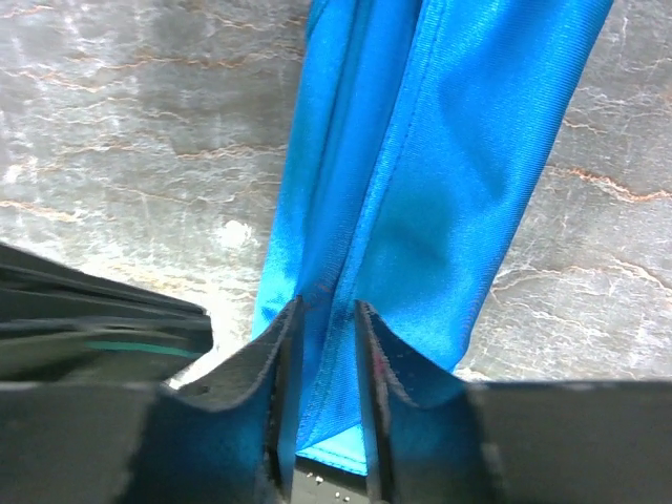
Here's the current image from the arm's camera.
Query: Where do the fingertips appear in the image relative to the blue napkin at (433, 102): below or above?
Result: below
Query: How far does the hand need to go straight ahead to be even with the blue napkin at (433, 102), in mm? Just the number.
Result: 39
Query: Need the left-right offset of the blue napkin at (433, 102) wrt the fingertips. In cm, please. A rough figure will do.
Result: right 3
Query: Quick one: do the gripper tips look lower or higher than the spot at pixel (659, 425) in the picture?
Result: higher
